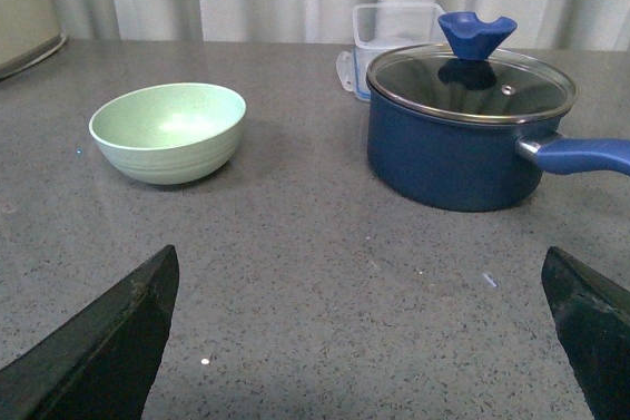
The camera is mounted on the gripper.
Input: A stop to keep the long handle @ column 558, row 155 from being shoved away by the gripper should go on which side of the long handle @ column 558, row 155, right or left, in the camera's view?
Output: right
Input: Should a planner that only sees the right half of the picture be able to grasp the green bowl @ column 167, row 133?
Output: no
